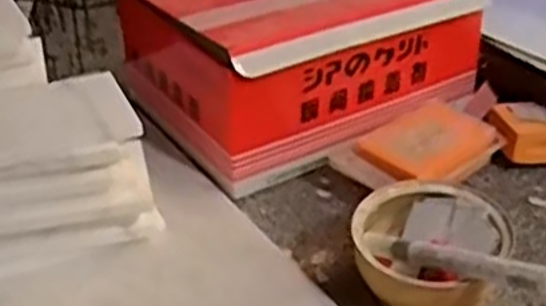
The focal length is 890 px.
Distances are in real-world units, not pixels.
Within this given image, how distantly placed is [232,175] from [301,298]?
5.13 inches

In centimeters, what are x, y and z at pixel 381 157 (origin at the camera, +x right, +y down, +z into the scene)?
(8.1, 0.3, 66.0)

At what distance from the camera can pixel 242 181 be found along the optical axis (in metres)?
0.659

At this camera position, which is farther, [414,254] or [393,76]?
[393,76]

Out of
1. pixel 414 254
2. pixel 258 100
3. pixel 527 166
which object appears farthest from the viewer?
pixel 527 166

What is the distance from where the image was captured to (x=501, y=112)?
2.284 feet

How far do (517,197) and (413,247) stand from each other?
16.4cm

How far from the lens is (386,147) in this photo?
2.167 feet

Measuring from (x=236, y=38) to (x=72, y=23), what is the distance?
4.545 ft

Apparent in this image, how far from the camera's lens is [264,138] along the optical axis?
654 millimetres

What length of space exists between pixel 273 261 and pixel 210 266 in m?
0.041

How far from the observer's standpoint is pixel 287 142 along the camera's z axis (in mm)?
667

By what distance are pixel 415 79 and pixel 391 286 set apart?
0.236 meters

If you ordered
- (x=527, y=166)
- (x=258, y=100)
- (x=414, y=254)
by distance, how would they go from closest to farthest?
1. (x=414, y=254)
2. (x=258, y=100)
3. (x=527, y=166)

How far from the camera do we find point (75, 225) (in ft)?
1.885

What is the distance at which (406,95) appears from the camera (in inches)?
28.24

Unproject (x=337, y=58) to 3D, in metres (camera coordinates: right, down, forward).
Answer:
(0.047, -0.069, 0.650)

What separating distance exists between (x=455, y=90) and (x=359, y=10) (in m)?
0.123

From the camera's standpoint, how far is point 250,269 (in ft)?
1.886

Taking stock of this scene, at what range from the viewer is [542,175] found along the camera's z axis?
690mm

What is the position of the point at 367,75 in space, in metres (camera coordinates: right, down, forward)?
(0.073, -0.059, 0.679)

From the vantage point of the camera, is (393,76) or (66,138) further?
(393,76)

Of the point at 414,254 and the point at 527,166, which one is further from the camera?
the point at 527,166
